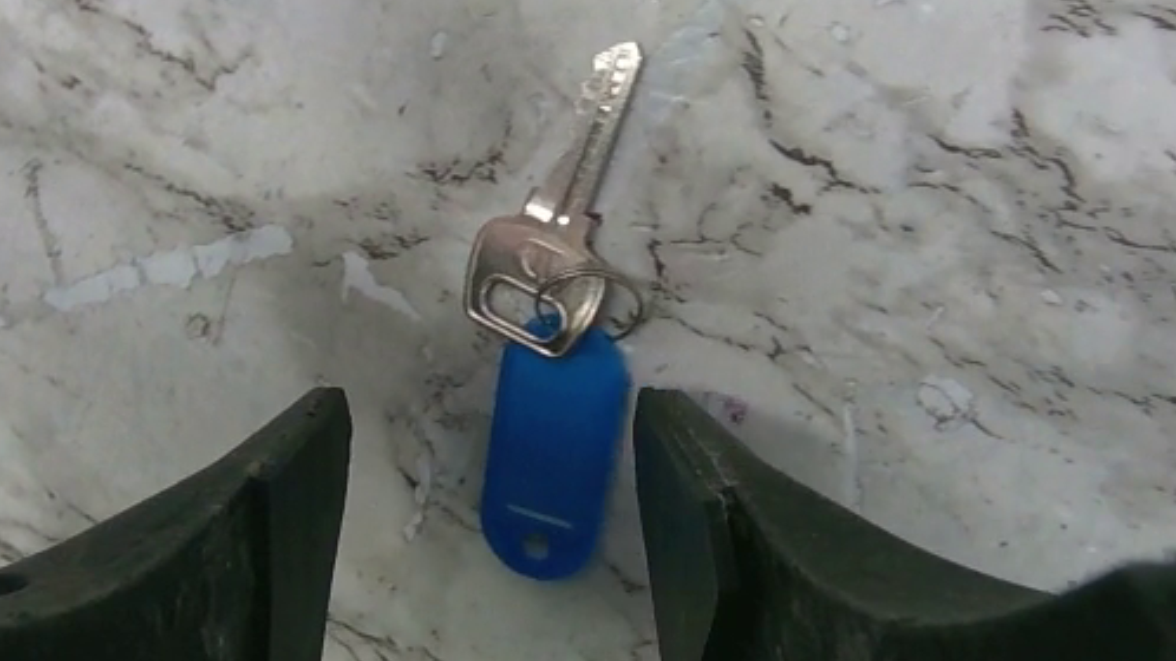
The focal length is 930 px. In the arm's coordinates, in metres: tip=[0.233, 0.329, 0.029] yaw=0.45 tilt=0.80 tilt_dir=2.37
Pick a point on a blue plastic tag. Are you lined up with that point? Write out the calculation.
Blue plastic tag: pixel (558, 416)
Going straight down, the gripper lands at: (513, 390)
Error right in the image ≈ 0.007 m
Error up in the image ≈ -0.003 m
Image right, in the arm's axes = (cos(yaw), sin(yaw)) = (cos(0.45), sin(0.45)) = (0.900, 0.435)
Image up, in the arm's axes = (-sin(yaw), cos(yaw)) = (-0.435, 0.900)
Move = error right · image right + error up · image up = 0.007 · (0.900, 0.435) + (-0.003) · (-0.435, 0.900) = (0.008, 0.000) m
New position = tip + move = (0.233, 0.329) + (0.008, 0.000) = (0.241, 0.329) m
Length of the move = √(0.008² + 0.000²) = 0.008 m
Lined up (within 0.02 m)? 0.008 < 0.02, so yes
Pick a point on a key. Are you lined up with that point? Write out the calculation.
Key: pixel (525, 251)
Going straight down, the gripper lands at: (513, 390)
Error right in the image ≈ 0.001 m
Error up in the image ≈ 0.024 m
Image right, in the arm's axes = (cos(yaw), sin(yaw)) = (cos(0.45), sin(0.45)) = (0.900, 0.435)
Image up, in the arm's axes = (-sin(yaw), cos(yaw)) = (-0.435, 0.900)
Move = error right · image right + error up · image up = 0.001 · (0.900, 0.435) + 0.024 · (-0.435, 0.900) = (-0.010, 0.022) m
New position = tip + move = (0.233, 0.329) + (-0.010, 0.022) = (0.223, 0.351) m
Length of the move = √((-0.010)² + 0.022²) = 0.024 m
Lined up (within 0.02 m)? 0.024 ≥ 0.02, so no
